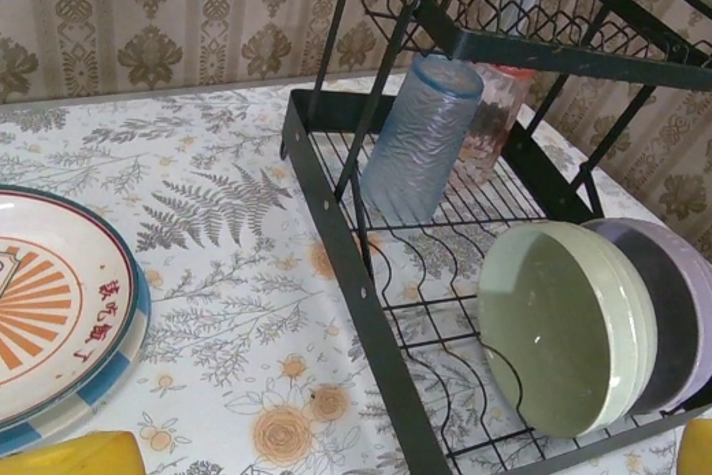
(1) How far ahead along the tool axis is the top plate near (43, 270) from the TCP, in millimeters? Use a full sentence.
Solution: Looking down the gripper's axis, the fingertips are behind the top plate near (43, 270) by 262mm.
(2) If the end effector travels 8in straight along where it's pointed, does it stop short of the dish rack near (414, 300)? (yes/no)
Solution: yes
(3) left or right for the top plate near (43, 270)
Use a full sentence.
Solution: In this image, the top plate near (43, 270) sits on the gripper's left.
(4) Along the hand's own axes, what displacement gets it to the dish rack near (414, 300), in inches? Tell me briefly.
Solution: It's 0.5in right, 7.0in down and 13.9in forward.
